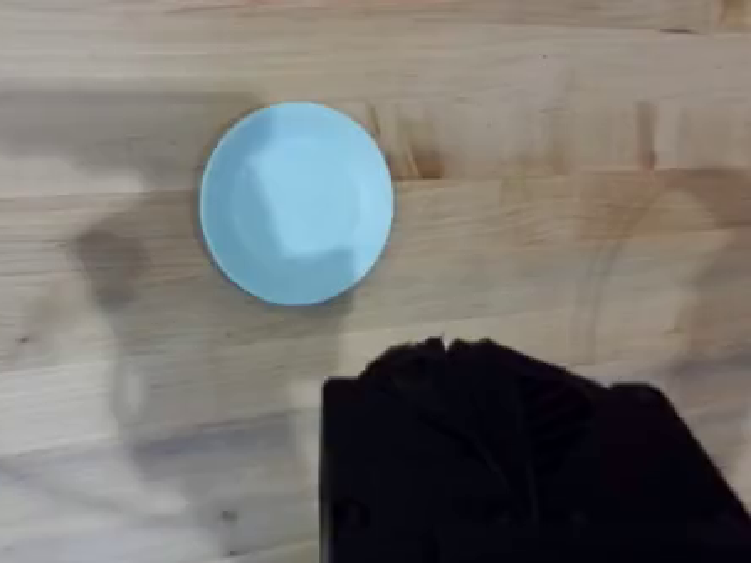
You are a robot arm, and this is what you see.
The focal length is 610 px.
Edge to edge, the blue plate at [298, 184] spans 11.3 centimeters.
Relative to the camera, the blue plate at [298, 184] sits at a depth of 35.3 centimeters.
